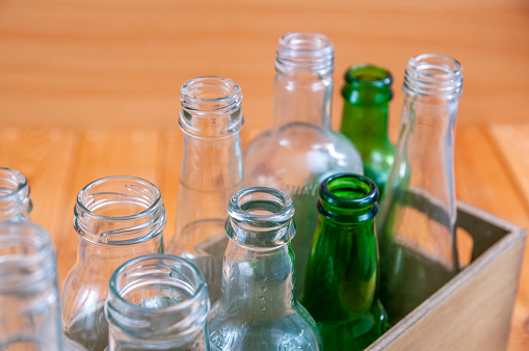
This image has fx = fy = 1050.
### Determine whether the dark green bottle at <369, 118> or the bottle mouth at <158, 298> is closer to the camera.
the bottle mouth

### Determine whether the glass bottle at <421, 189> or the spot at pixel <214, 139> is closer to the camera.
the spot at pixel <214, 139>

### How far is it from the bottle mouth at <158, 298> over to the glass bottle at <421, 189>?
190 mm

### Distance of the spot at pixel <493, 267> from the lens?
550 mm

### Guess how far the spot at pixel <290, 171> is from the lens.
533 mm

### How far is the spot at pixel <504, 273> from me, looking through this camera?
569 mm

